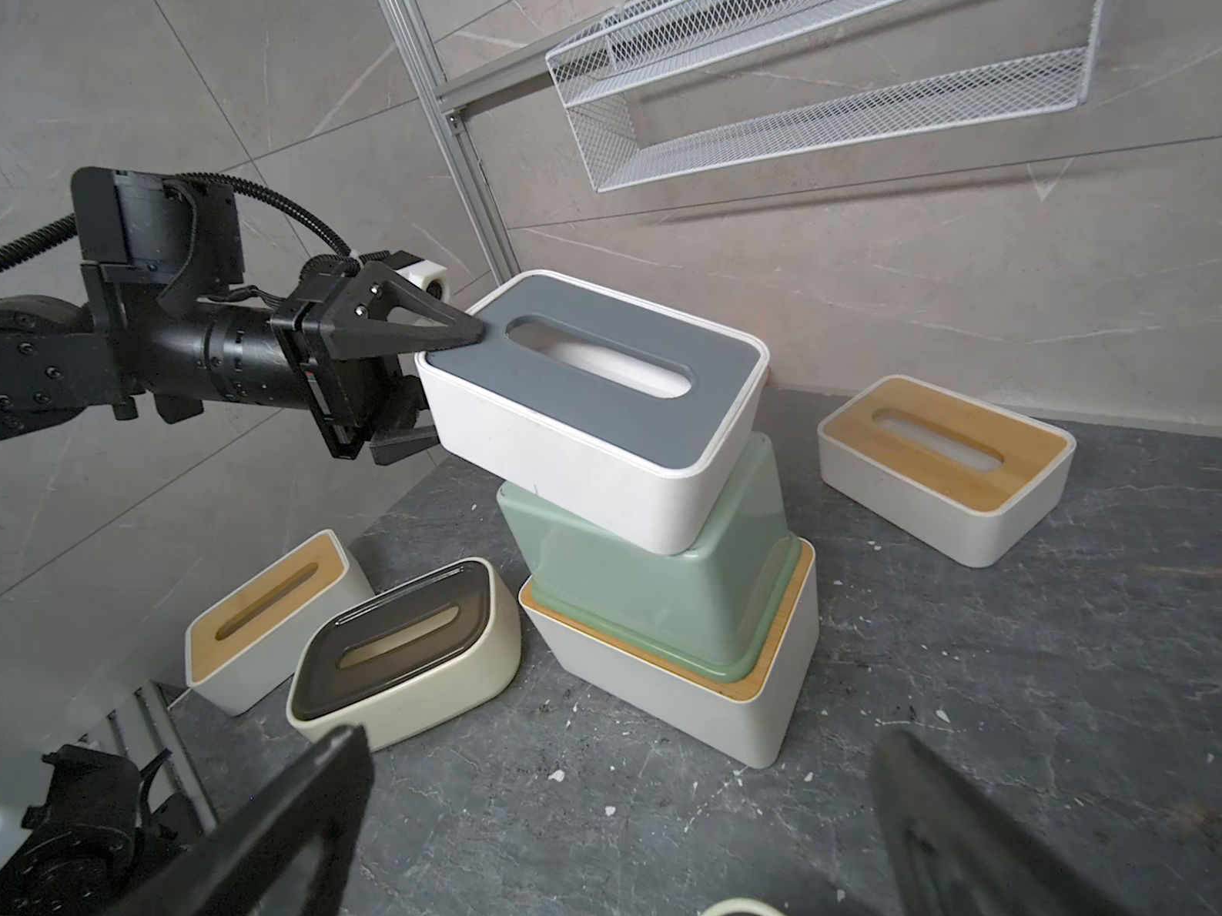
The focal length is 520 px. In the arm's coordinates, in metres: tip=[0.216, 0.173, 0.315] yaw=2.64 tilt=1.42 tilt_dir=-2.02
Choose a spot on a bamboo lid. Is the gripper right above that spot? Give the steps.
Bamboo lid: at (742, 687)
Going straight down, the gripper lands: below the picture
Gap right in the picture ≈ 0.012 m
Gap up in the picture ≈ 0.134 m
Picture right, in the arm's axes = (cos(yaw), sin(yaw)) = (cos(2.64), sin(2.64)) = (-0.877, 0.481)
Picture up, in the arm's axes = (-sin(yaw), cos(yaw)) = (-0.481, -0.877)
Move = gap right × picture right + gap up × picture up = 0.012 × (-0.877, 0.481) + 0.134 × (-0.481, -0.877) = (-0.075, -0.112) m
Goal = tip + move = (0.216, 0.173) + (-0.075, -0.112) = (0.141, 0.061) m
Length of the move = √((-0.075)² + (-0.112)²) = 0.135 m
Lined up (within 0.02 m)? 0.135 ≥ 0.02, so no
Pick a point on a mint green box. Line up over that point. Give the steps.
Mint green box: at (660, 586)
Going straight down, the gripper lands: below the picture
Gap right in the picture ≈ -0.023 m
Gap up in the picture ≈ 0.158 m
Picture right, in the arm's axes = (cos(yaw), sin(yaw)) = (cos(2.64), sin(2.64)) = (-0.877, 0.481)
Picture up, in the arm's axes = (-sin(yaw), cos(yaw)) = (-0.481, -0.877)
Move = gap right × picture right + gap up × picture up = -0.023 × (-0.877, 0.481) + 0.158 × (-0.481, -0.877) = (-0.056, -0.150) m
Goal = tip + move = (0.216, 0.173) + (-0.056, -0.150) = (0.160, 0.023) m
Length of the move = √((-0.056)² + (-0.150)²) = 0.160 m
Lined up before the move (within 0.02 m)? 0.160 ≥ 0.02, so no
